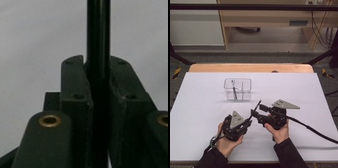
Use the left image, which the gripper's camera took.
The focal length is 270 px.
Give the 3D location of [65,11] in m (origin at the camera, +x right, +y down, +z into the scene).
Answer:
(-0.018, -0.067, 0.245)

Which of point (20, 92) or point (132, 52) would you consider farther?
point (132, 52)

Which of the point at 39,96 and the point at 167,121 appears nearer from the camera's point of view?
the point at 167,121

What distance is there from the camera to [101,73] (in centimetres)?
8.1

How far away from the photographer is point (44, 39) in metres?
0.223

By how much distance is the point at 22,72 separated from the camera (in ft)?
0.662

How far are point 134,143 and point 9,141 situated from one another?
11.4 cm

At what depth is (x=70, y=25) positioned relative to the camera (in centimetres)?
23.4

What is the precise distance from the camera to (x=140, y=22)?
0.792 feet

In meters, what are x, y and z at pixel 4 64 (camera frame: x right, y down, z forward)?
(-0.062, -0.016, 0.205)

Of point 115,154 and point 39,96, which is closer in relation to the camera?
point 115,154

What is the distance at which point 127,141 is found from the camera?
0.075 m

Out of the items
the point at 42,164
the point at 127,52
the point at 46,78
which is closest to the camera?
the point at 42,164

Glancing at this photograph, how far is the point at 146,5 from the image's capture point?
0.257 metres

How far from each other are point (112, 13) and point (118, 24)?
1.6 centimetres

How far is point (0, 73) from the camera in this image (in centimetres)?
19.9

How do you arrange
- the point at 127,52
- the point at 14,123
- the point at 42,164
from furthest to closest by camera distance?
1. the point at 127,52
2. the point at 14,123
3. the point at 42,164

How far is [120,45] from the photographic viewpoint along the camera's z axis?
224 millimetres

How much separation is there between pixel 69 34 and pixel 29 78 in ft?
0.184

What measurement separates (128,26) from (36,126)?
18.8 cm

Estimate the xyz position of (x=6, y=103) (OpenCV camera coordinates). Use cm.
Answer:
(-5.4, 1.4, 18.5)

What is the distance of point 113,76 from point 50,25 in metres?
0.163
